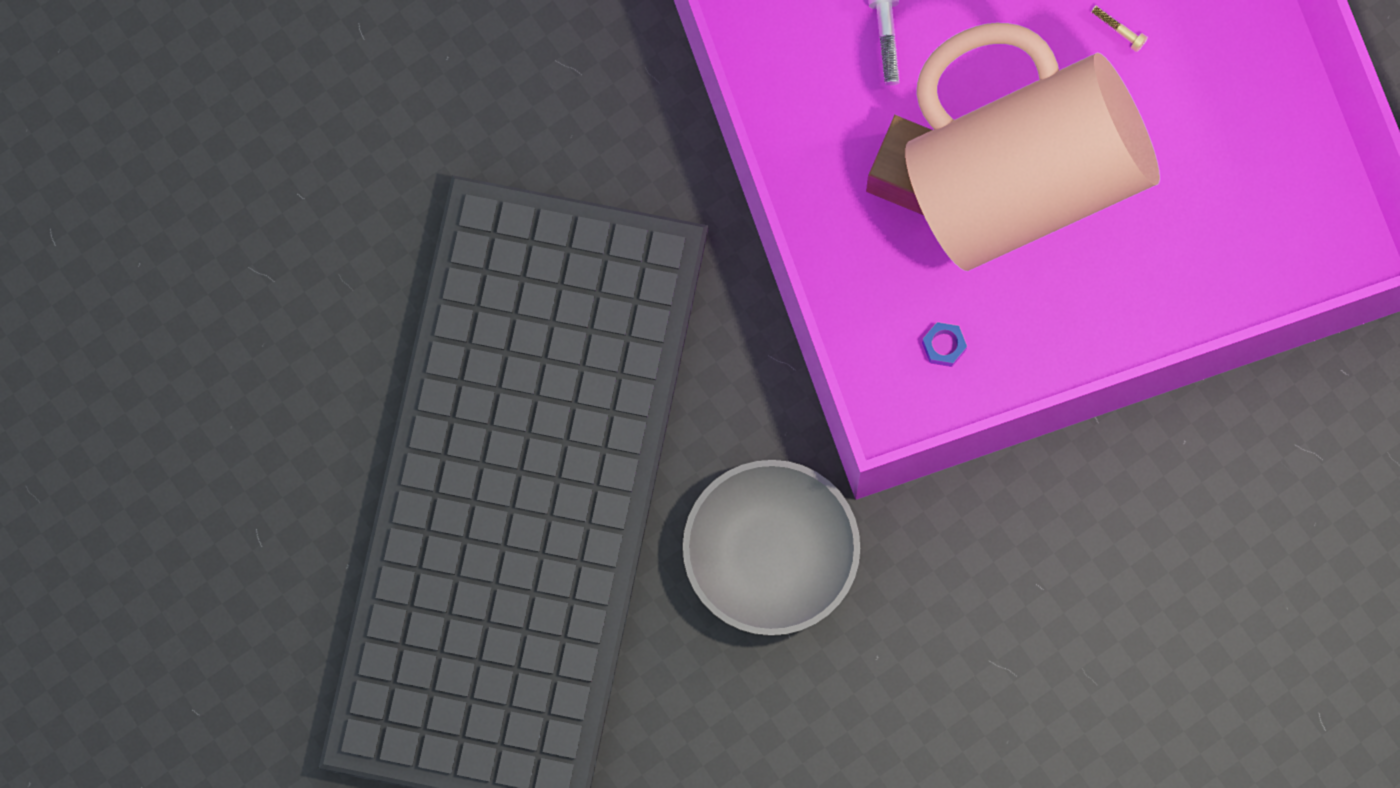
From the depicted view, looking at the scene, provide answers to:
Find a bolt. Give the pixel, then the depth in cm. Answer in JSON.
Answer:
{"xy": [1121, 29], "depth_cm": 189.1}

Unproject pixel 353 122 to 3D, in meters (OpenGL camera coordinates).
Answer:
(-0.174, 0.136, -1.896)

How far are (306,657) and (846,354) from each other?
0.304m

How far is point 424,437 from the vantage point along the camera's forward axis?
1845 millimetres

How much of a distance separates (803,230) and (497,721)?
0.288m

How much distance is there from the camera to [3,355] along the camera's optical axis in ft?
6.146

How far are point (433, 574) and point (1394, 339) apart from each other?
48.8 cm

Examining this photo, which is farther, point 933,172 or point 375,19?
point 375,19

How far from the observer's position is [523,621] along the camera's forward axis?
1.826 m

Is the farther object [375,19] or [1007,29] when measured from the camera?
[375,19]

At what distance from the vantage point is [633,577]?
72.25 inches

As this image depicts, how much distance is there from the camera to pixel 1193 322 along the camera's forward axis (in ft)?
6.128

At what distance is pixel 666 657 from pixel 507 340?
0.174 metres

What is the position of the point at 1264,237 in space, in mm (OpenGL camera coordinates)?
(281, 78, -1876)

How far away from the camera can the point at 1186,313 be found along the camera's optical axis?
6.131 feet

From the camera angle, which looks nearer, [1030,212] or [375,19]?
[1030,212]

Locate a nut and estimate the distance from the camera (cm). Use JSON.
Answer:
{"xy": [953, 333], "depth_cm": 185.9}

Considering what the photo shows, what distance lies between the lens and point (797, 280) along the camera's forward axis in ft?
5.906

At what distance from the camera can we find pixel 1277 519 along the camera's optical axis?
1850 mm
